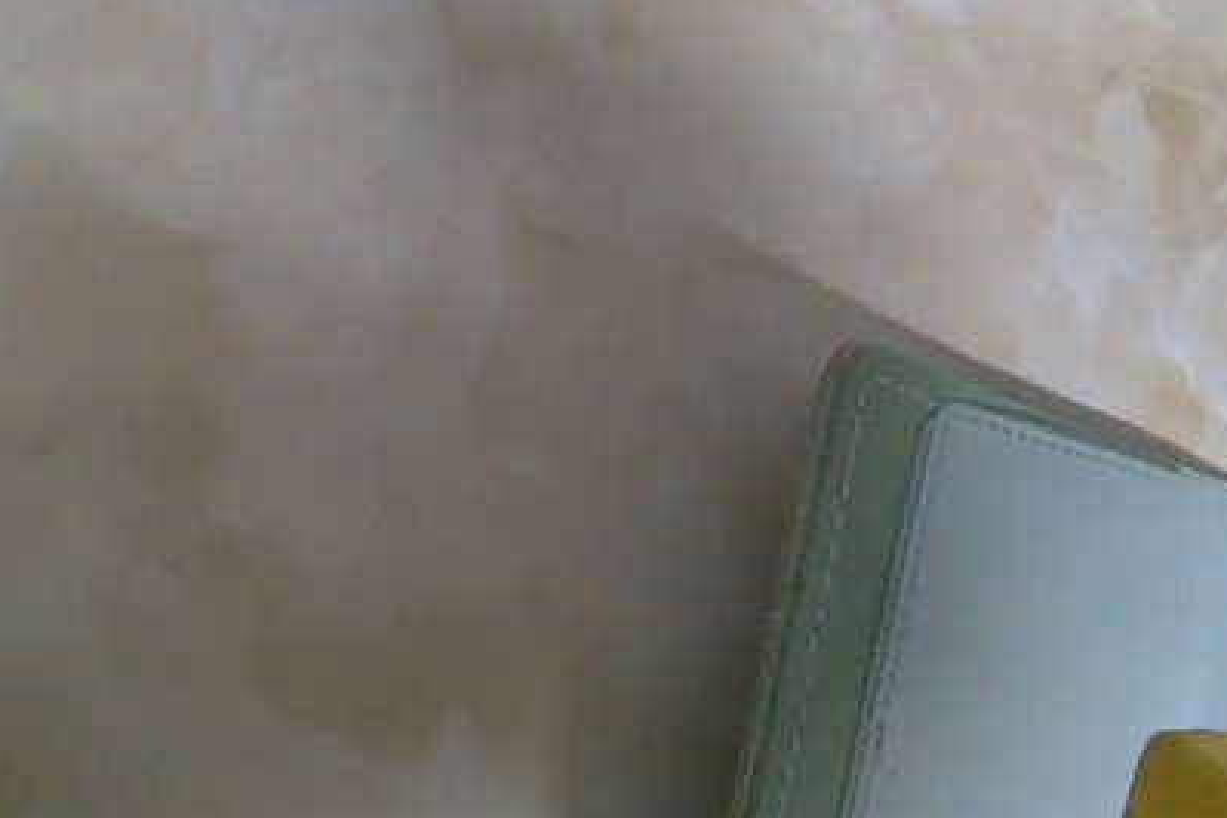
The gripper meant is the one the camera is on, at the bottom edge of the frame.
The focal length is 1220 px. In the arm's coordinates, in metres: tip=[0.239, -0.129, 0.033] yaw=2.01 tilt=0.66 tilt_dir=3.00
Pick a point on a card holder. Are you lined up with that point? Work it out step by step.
Card holder: pixel (1028, 705)
Where the gripper would land if it went straight down: (431, 721)
Offset right in the picture ≈ 0.060 m
Offset up in the picture ≈ -0.001 m
Picture right, in the arm's axes = (cos(yaw), sin(yaw)) = (cos(2.01), sin(2.01)) = (-0.425, 0.905)
Picture up, in the arm's axes = (-sin(yaw), cos(yaw)) = (-0.905, -0.425)
Move = offset right × picture right + offset up × picture up = 0.060 × (-0.425, 0.905) + (-0.001) × (-0.905, -0.425) = (-0.025, 0.055) m
New position = tip + move = (0.239, -0.129) + (-0.025, 0.055) = (0.214, -0.074) m
Length of the move = √((-0.025)² + 0.055²) = 0.060 m
Lined up (within 0.02 m)? 0.060 ≥ 0.02, so no
